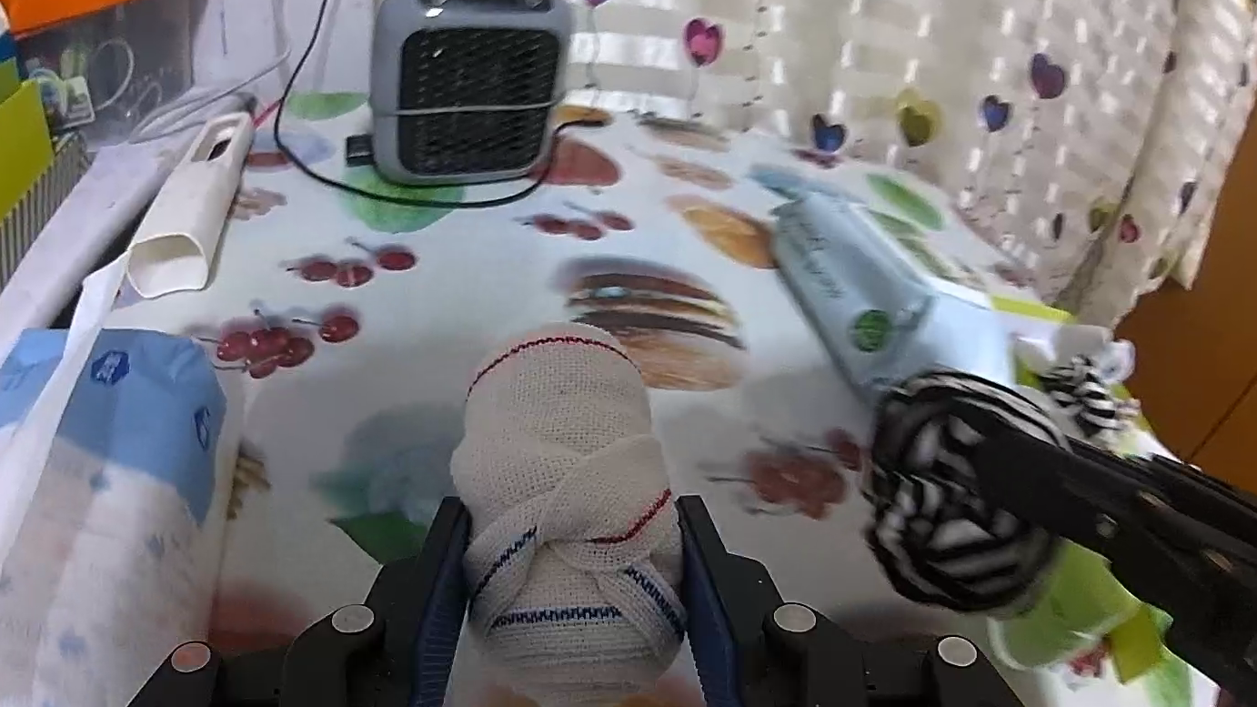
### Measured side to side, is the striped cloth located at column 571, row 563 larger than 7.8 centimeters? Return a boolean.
False

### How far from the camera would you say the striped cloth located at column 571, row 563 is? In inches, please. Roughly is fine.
About 4 inches

